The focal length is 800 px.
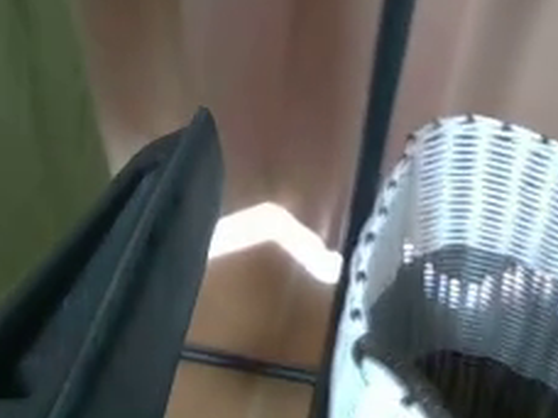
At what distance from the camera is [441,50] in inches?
32.04

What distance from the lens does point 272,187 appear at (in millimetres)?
1014

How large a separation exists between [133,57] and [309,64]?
18.3cm

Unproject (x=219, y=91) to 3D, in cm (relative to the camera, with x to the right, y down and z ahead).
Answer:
(-6.1, -12.9, 90.7)

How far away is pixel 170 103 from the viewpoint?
3.049 feet

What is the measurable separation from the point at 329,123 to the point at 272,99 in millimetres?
69

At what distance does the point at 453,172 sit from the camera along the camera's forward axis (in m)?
0.703

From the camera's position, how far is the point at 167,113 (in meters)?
0.943

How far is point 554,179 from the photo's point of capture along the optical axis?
66.8 centimetres

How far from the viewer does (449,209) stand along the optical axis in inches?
28.74

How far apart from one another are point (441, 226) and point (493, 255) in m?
0.061

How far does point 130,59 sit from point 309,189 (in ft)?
0.858

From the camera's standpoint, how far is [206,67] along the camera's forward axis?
88.3 cm

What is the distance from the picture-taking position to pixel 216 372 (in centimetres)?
96.9

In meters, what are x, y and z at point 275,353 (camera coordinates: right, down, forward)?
(0.000, 0.172, 0.986)

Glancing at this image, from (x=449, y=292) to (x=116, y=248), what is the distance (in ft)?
2.392

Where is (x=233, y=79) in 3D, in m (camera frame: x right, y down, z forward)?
(-0.045, -0.140, 0.890)
